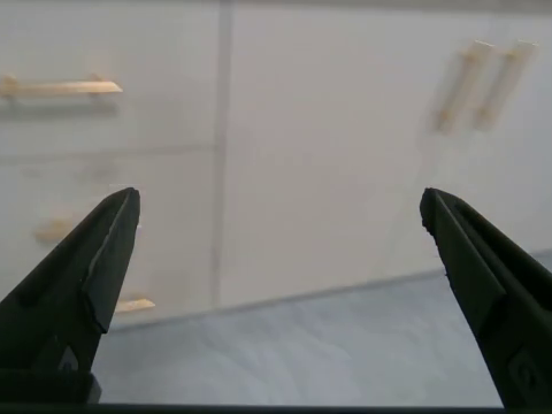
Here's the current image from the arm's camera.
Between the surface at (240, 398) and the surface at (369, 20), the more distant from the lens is the surface at (240, 398).
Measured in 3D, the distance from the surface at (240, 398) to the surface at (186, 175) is fifty-six centimetres.
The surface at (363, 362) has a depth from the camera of one hundred centimetres.
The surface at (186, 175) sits sixty-four centimetres from the camera.
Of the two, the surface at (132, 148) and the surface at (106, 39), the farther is the surface at (132, 148).
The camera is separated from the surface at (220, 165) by sixty-four centimetres.
